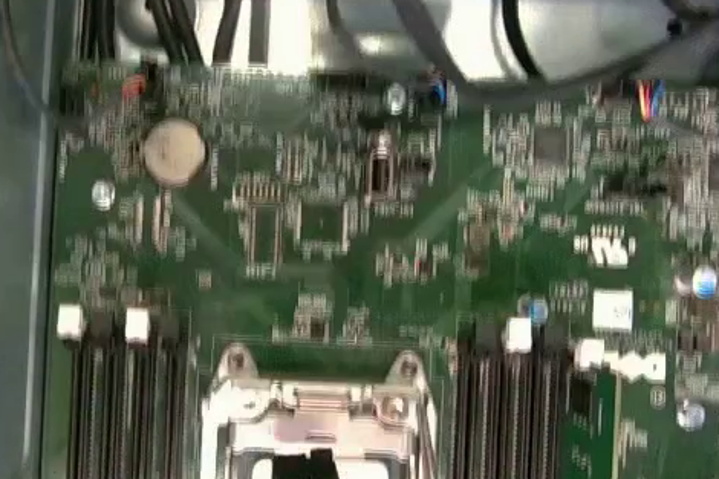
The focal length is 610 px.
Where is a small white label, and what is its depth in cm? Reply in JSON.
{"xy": [612, 303], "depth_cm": 19.7}
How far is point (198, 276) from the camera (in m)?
0.199
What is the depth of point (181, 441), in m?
0.196
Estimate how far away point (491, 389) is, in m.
0.193
